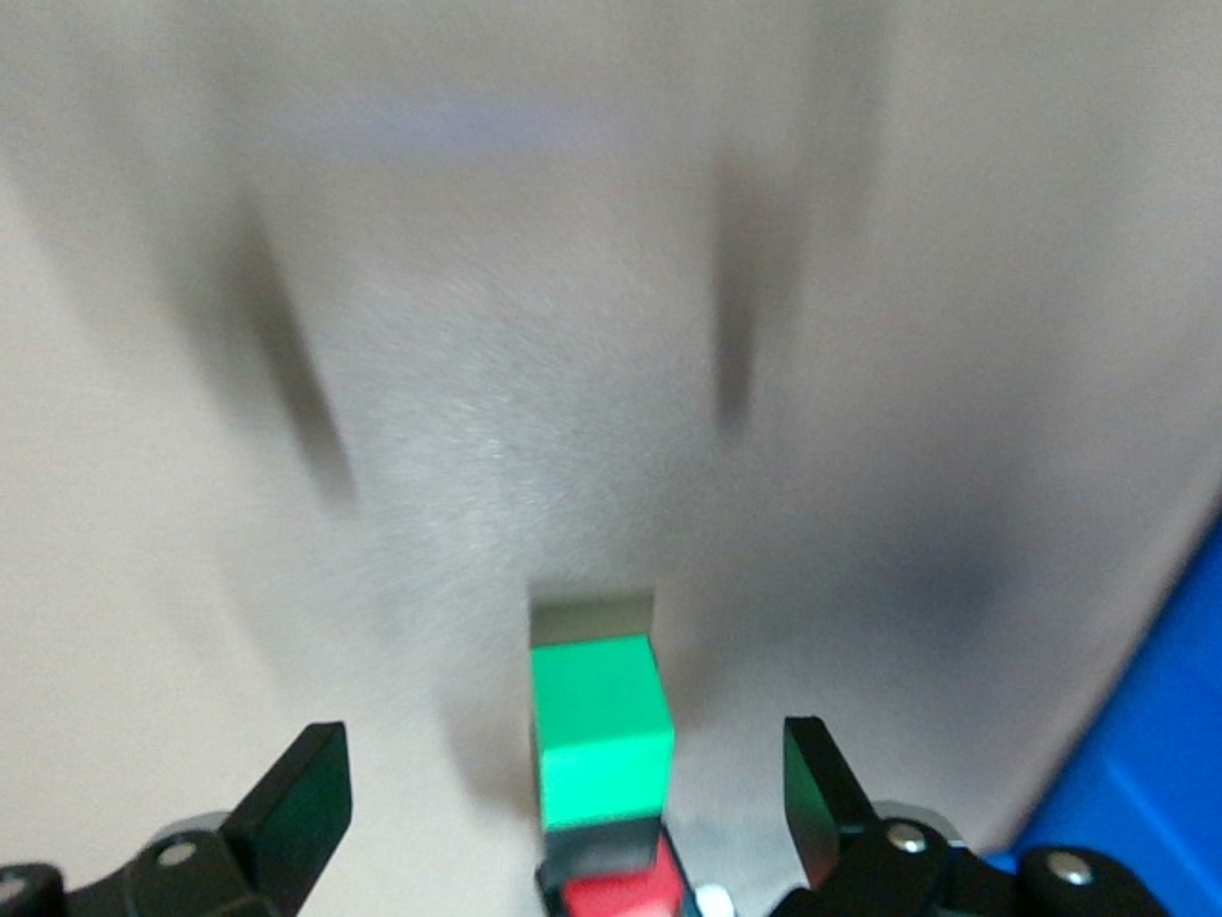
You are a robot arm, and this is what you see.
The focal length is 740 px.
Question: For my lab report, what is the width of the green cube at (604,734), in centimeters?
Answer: 3.6 cm

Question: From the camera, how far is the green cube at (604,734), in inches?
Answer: 7.6 in

